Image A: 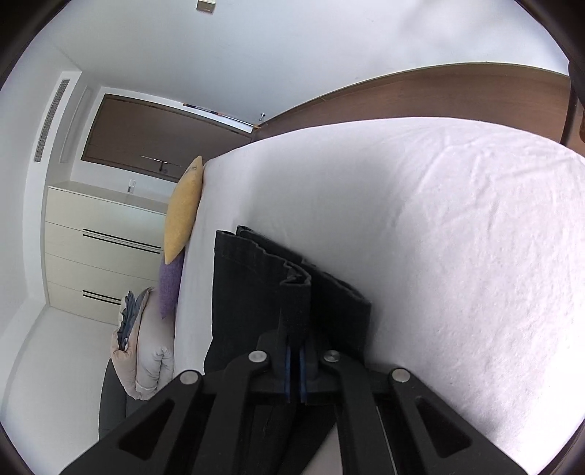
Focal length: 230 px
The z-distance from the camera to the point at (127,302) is 1.2 metres.
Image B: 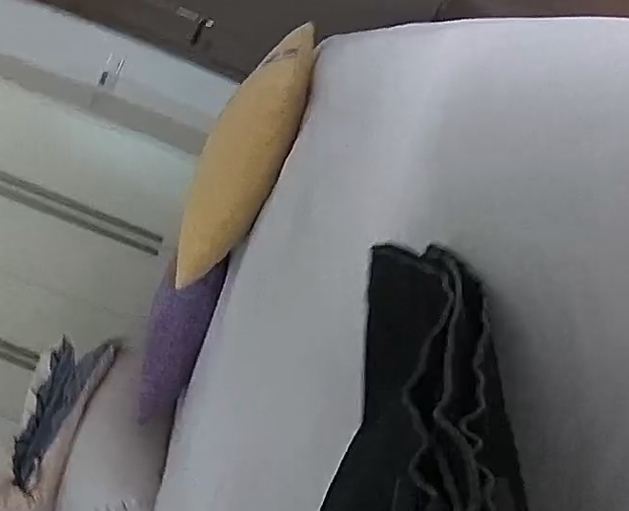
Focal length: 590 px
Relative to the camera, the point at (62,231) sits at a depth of 3.1 metres.
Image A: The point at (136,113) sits 2.4 metres from the camera.
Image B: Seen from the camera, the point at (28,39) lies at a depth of 3.1 metres.
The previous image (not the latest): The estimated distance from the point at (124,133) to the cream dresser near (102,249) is 1.8 metres.
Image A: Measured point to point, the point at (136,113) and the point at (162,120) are 0.5 metres apart.
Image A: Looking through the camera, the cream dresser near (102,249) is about 2.3 metres away.
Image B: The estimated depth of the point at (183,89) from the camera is 3.4 metres.
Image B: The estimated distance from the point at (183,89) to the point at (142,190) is 0.7 metres.
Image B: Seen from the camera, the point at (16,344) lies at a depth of 3.2 metres.
